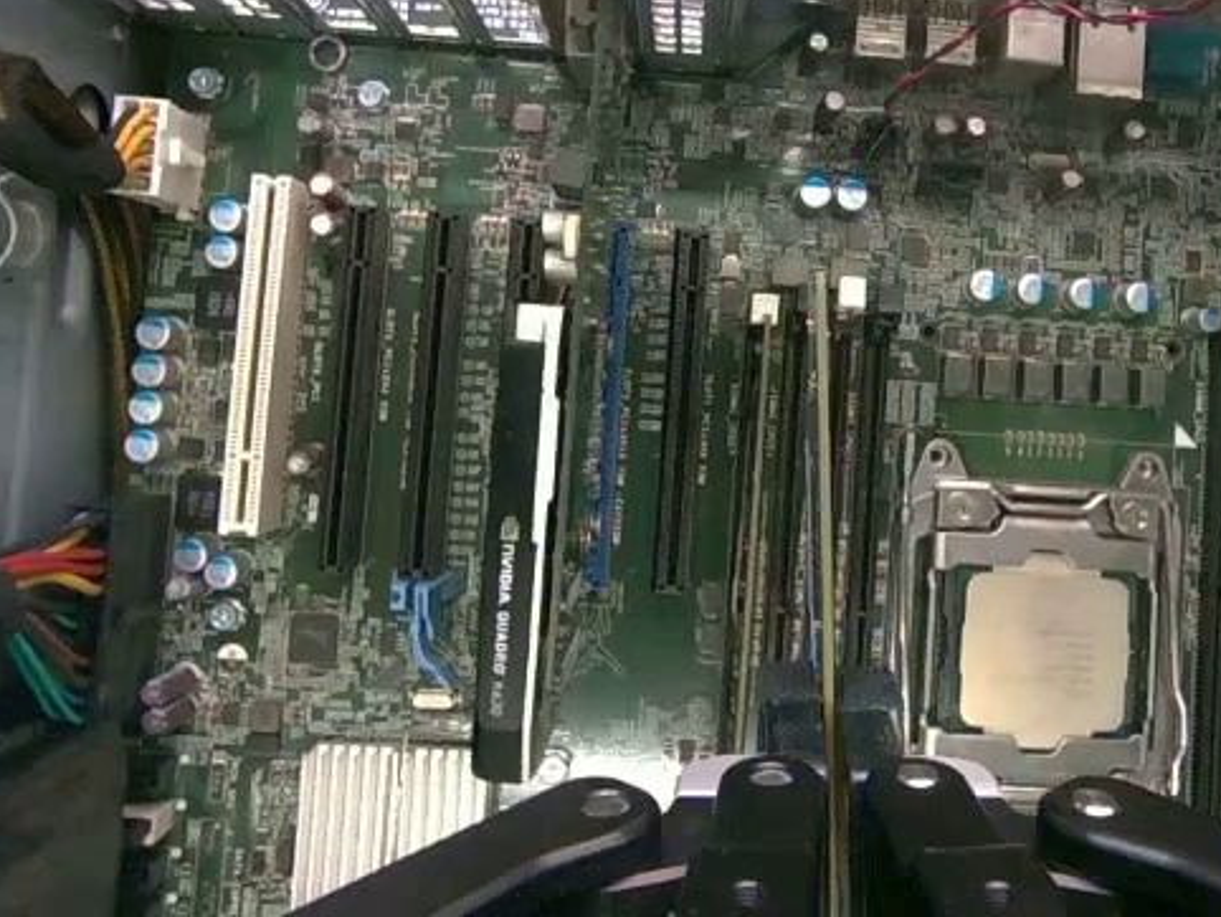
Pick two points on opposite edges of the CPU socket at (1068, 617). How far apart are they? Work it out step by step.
True size ≈ 7.3 cm
Endpoints: (900, 620), (1179, 616)
Apparent size = √((1179 - 900)² + (620 - 616)²) = 279 px
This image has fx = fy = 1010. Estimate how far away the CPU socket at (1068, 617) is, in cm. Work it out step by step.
Depth = focal length × true size / apparent size = 1010 × 7.3 / 279 = 26.4 cm
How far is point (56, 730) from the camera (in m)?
0.207
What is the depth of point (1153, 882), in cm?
9.8
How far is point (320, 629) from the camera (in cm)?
24.6
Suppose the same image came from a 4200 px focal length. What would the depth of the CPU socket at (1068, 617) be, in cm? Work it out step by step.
Depth = focal length × true size / apparent size = 4200 × 7.3 / 279 = 109.9 cm
